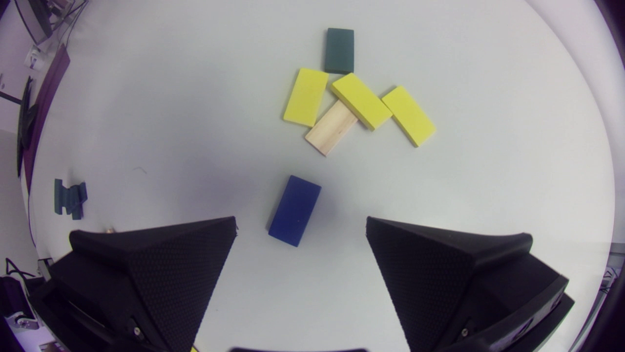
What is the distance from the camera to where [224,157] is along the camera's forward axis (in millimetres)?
152

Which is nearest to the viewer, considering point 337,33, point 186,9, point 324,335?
point 324,335

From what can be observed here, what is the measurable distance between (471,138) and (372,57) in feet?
0.330

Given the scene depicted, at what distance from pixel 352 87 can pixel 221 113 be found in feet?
0.315

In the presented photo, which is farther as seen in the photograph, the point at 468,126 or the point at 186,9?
the point at 186,9

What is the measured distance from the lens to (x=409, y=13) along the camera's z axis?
0.507 feet

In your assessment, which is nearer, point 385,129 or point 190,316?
point 190,316

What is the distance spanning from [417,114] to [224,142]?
5.44 inches

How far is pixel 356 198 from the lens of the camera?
14.1 cm

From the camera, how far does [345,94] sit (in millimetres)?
139

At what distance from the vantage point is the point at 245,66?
0.524 ft

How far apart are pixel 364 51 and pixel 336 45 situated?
23 millimetres

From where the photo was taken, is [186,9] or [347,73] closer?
[347,73]

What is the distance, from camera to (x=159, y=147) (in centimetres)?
15.9

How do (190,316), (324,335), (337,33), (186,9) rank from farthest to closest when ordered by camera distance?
(186,9) → (337,33) → (324,335) → (190,316)

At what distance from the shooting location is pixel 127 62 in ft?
0.585

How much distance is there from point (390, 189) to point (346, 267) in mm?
59

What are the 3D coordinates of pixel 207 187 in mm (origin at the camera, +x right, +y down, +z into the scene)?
(-69, 16, 151)

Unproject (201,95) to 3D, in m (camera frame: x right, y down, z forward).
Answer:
(-0.082, -0.056, 0.160)

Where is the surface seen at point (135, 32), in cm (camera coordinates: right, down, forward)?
(-21.5, -17.1, 18.6)

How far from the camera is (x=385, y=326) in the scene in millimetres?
127

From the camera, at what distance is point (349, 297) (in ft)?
0.437

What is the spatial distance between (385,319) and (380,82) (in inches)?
6.88
